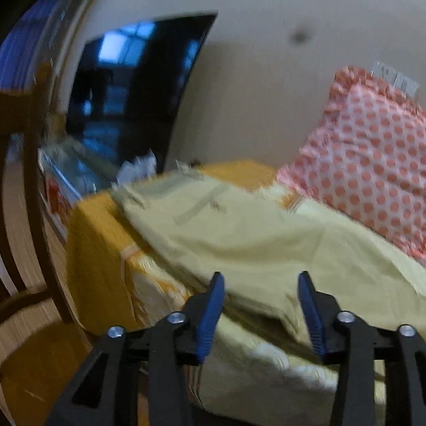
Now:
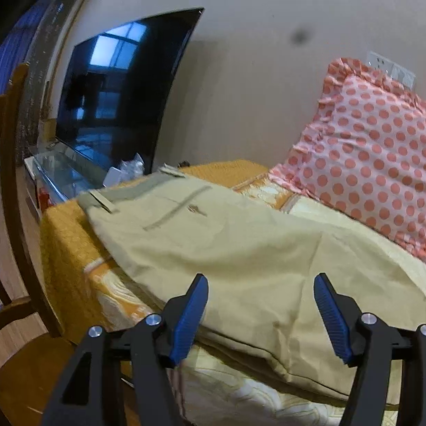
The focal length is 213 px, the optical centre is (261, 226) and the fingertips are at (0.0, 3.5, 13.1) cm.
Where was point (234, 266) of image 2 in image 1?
[250, 253]
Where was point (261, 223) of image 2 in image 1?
[271, 220]
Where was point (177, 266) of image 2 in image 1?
[207, 252]
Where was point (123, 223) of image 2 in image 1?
[155, 215]
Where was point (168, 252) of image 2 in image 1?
[197, 240]
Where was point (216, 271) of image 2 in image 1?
[237, 257]
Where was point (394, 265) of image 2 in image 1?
[387, 262]
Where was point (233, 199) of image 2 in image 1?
[247, 198]
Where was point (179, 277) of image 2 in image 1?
[209, 260]
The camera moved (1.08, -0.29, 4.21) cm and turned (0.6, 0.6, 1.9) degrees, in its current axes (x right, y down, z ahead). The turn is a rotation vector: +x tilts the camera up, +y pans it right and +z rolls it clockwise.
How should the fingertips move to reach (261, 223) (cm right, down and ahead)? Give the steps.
Match in image 1: (271, 220)
Lens distortion: small
Corrected for the turn = (271, 220) rotated by (-0.6, -0.6, -1.9) degrees = (269, 222)
Shift in x = 269 − 261 = 8 px, too small to triangulate
Estimated depth ≈ 24.5 cm
Right of the camera = (x − centre x) × depth / focal length = (261 − 261) × 24.5 / 213 = 0.0 cm
Down from the camera = (y − centre y) × depth / focal length = (223 − 226) × 24.5 / 213 = -0.3 cm
Offset = (right, down, depth) − fingertips = (0.0, -0.3, 24.5) − (0.0, 3.5, 13.1) = (0.0, -3.8, 11.4) cm
Between the fingers? no
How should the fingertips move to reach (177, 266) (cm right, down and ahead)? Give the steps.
Match in image 1: (207, 252)
Lens distortion: too large to triangulate
Estimated depth ≈ 15.1 cm
Right of the camera ≈ -6.4 cm
Down from the camera ≈ 3.0 cm
Offset = (right, down, depth) − fingertips = (-6.4, 3.0, 15.1) − (0.0, 3.5, 13.1) = (-6.4, -0.5, 2.0) cm
Between the fingers? no
